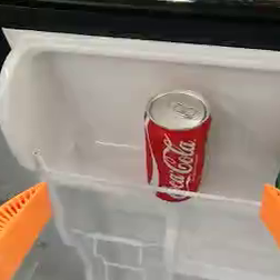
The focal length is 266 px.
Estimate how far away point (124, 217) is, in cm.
34.3
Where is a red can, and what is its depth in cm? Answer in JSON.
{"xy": [178, 144], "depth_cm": 21.3}
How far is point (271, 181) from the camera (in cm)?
28.9
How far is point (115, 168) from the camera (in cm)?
29.8
